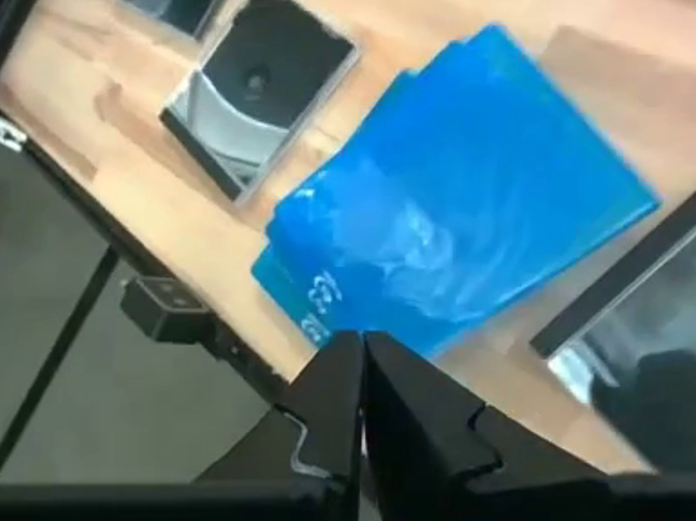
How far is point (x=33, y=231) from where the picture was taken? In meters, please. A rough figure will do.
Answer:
Looks like 1.94 m.
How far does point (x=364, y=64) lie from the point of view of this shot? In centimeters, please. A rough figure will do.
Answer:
About 41 cm.
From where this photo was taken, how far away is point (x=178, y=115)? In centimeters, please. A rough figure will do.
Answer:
Roughly 48 cm.
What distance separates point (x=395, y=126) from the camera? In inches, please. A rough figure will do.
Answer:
Roughly 14 in from the viewpoint.
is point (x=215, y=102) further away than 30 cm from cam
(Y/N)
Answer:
Y.
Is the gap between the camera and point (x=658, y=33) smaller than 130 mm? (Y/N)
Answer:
N.
